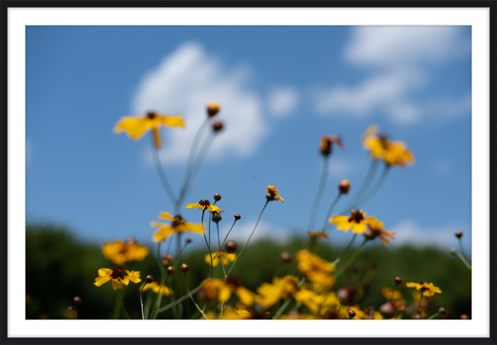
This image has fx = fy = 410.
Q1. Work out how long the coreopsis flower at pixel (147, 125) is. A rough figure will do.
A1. 3 centimetres

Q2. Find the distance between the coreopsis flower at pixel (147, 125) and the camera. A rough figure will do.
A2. 19 centimetres

